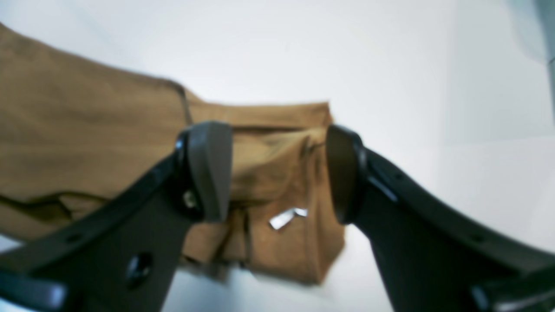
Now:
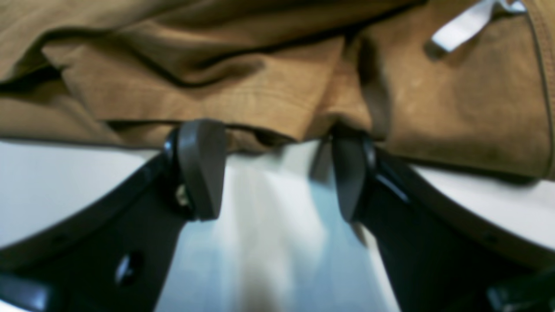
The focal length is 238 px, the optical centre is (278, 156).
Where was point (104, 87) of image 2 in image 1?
hidden
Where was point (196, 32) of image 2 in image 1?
hidden
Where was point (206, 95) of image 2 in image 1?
hidden
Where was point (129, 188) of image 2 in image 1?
on the gripper
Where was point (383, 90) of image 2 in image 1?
[253, 238]
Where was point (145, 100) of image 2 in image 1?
hidden
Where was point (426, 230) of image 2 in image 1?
on the gripper
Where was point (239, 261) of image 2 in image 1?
out of view
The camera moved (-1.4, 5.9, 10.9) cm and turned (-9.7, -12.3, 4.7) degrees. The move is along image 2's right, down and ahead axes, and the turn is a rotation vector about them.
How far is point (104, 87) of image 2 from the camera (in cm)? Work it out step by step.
In image 1: hidden, so can't triangulate
Estimated depth ≈ 10.7 cm
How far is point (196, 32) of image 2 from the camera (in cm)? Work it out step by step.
In image 1: hidden, so can't triangulate
Estimated depth ≈ 9.7 cm
